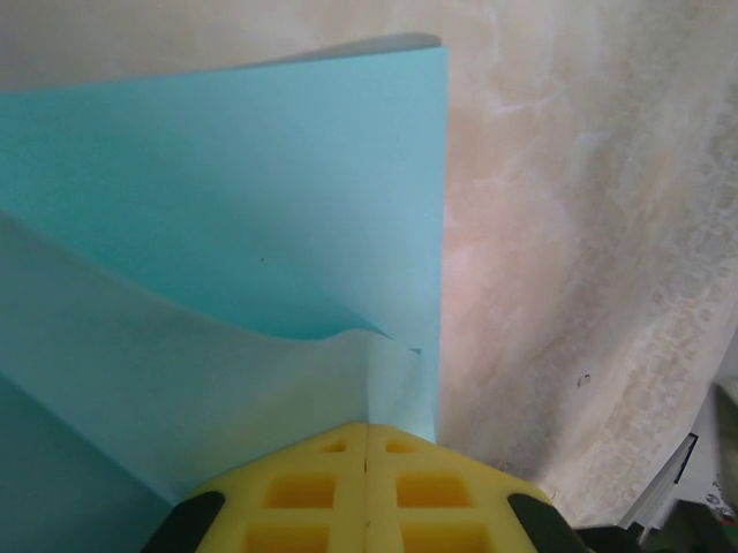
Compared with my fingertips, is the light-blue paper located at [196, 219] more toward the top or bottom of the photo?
top
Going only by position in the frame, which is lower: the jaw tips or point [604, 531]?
point [604, 531]
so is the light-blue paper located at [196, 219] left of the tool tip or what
yes
